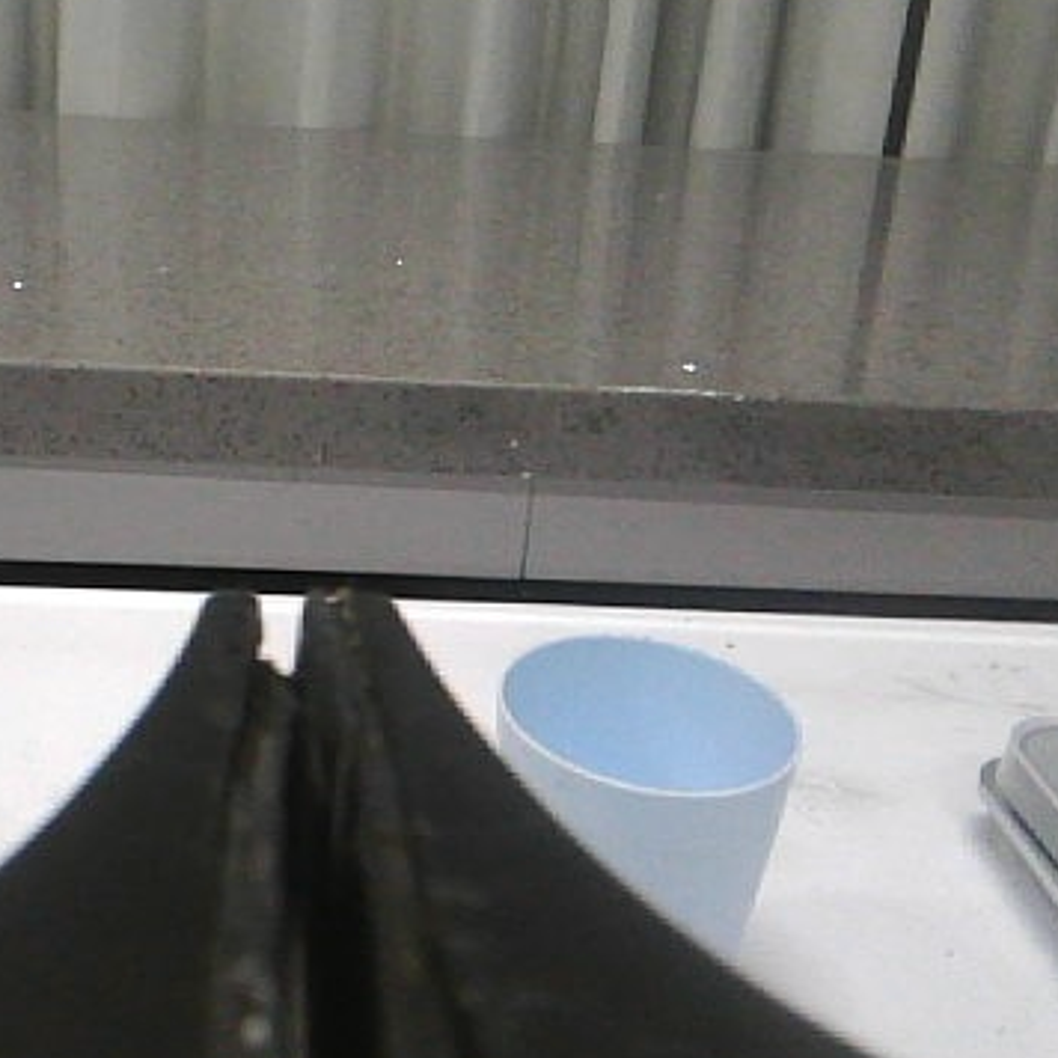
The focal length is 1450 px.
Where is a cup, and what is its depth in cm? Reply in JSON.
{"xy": [652, 744], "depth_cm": 41.1}
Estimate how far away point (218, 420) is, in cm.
58.1
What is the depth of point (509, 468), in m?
0.593
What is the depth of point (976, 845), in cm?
46.5
